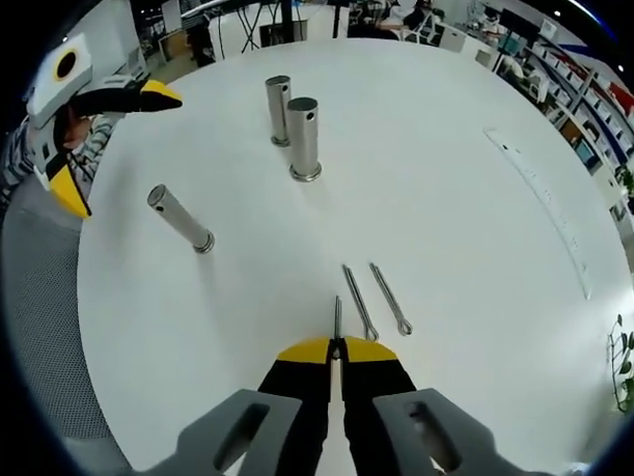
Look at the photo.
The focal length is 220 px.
How far is the cotter pin at pixel <338, 313> from where the picture was taken?
=> 129 millimetres
What distance separates the lone metal pin at pixel <180, 218> from the camera?
=> 111 millimetres
Does the camera see the point at <242, 387> at a greater distance than the point at <327, 212>?
=> No
Need depth of the point at <353, 141> from the camera.
=> 195 millimetres
Which is at a greater distance from the camera, the point at <181, 79> or the point at <377, 312>?
=> The point at <181, 79>
In terms of depth, which comes first from the camera: the point at <291, 169> or the point at <353, 290>?
=> The point at <353, 290>
distance the lone metal pin at pixel <180, 218> and the point at <242, 387>
=> 110 millimetres
